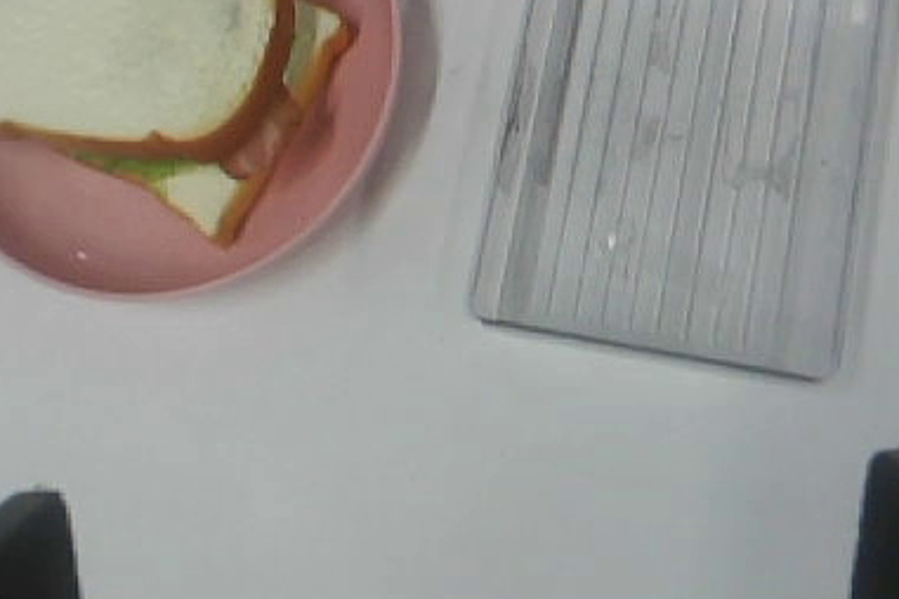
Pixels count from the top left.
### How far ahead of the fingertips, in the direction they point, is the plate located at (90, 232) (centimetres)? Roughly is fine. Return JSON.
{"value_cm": 37}

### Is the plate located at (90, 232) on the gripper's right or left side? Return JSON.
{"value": "left"}

